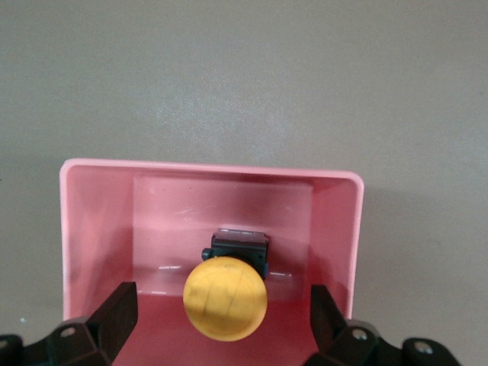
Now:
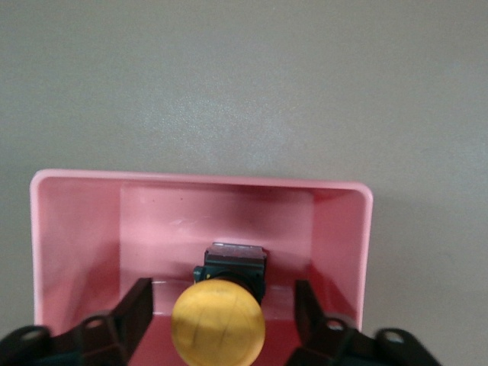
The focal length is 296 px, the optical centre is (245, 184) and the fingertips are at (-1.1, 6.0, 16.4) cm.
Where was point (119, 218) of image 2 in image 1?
[132, 206]
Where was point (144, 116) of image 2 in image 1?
[156, 111]
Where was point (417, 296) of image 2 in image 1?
[407, 280]
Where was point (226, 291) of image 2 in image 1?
[233, 266]
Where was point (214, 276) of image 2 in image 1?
[221, 256]
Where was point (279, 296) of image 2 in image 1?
[280, 279]
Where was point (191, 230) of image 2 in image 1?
[199, 218]
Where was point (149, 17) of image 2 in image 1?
[160, 19]
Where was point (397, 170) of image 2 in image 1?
[390, 163]
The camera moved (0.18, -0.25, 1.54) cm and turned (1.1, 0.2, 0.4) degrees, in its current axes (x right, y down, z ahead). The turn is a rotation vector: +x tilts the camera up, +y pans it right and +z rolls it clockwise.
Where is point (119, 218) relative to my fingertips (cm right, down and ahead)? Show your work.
Same point in image 1: (132, 206)
Lens distortion: small
Corrected for the turn = (132, 206) rotated by (-1.1, -0.2, -0.4) degrees = (131, 213)
Parallax in x = 131 - 119 = 12 px
Pixels from centre = 131 - 245 = -114 px
Depth = (focal length · move right - pixels from centre · move ahead) / parallax = (296 · 0.18 - (-114) · 1.54) / 12 = (53.28 - (-175.56)) / 12 = 228.84 / 12 = 19.1 cm
Right of the camera = (x - centre x) · depth / focal length = (119 - 245) · 19.1 / 296 = -8.1 cm
Down from the camera = (y - centre y) · depth / focal length = (218 - 184) · 19.1 / 296 = 2.2 cm
Offset = (right, down, depth) - fingertips = (-8.1, 2.2, 19.1) - (-1.1, 6.0, 16.4) = (-7.0, -3.8, 2.7) cm
Between the fingers? no
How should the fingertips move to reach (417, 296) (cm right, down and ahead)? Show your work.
Same point in image 1: (407, 280)
Lens distortion: small
Corrected for the turn = (407, 280) rotated by (-1.1, -0.2, -0.4) degrees = (407, 285)
Parallax in y = 285 - 296 = -11 px
Pixels from centre = 285 - 184 = 101 px
Depth = (focal length · move down - pixels from centre · move ahead) / parallax = (296 · (-0.25) - 101 · 1.54) / (-11) = (-74 - 155.54) / (-11) = -229.54 / (-11) = 20.9 cm
Right of the camera ≈ 12.3 cm
Down from the camera ≈ 8.1 cm
Offset = (right, down, depth) - fingertips = (12.3, 8.1, 20.9) - (-1.1, 6.0, 16.4) = (13.4, 2.1, 4.5) cm
Between the fingers? no
